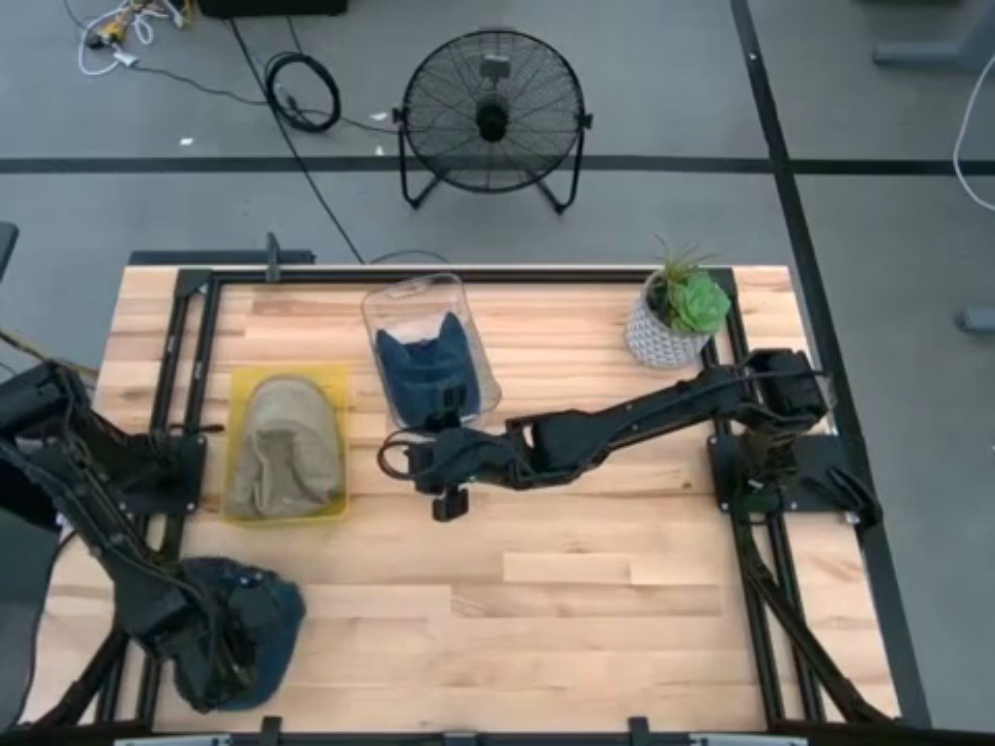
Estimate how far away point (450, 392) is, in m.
0.83
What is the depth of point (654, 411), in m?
0.70
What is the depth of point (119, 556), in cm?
66.7
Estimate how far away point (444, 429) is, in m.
0.85
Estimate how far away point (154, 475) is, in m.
0.91
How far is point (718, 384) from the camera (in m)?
0.67
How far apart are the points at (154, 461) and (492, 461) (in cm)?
47.8
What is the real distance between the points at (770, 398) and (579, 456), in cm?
20.8
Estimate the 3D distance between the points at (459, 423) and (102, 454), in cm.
44.6
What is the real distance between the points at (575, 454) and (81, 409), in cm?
51.9
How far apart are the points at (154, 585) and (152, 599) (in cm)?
1.5
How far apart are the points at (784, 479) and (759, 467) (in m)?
0.05
